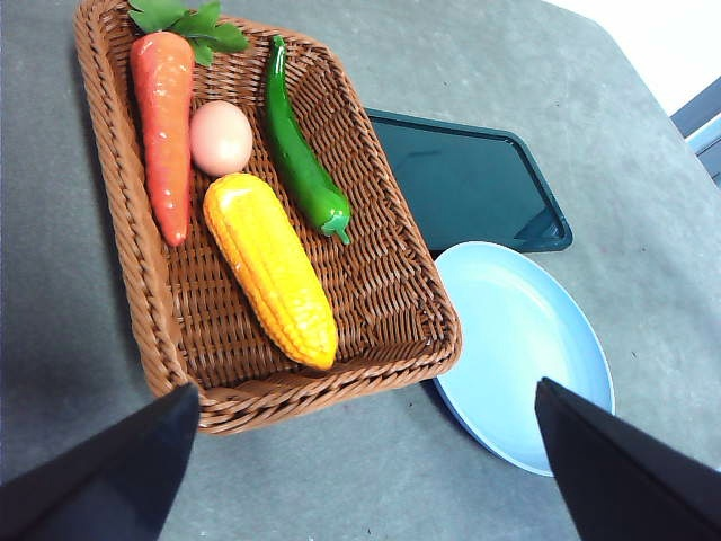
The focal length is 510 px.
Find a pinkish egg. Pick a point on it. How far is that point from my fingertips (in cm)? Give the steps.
Where the fingertips would meet: at (373, 394), depth ≈ 12.3 cm
Pinkish egg: at (222, 135), depth ≈ 34.5 cm
Ahead = object depth - fingertip depth = 34.5 - 12.3 = 22.2 cm
Right of the fingertips ≈ -10.0 cm
Down from the fingertips ≈ -12.1 cm
Total distance = sqrt(ahead^2 + right^2 + down^2) = sqrt(22.2^2 + (-10.0)^2 + (-12.1)^2) = 27.2 cm
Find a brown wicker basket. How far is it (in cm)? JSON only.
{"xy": [389, 339], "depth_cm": 35.8}
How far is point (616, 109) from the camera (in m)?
0.878
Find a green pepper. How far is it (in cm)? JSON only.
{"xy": [301, 163], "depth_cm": 38.4}
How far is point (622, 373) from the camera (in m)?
0.518
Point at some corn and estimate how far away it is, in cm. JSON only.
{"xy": [272, 269], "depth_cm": 30.3}
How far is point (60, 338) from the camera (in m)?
0.280
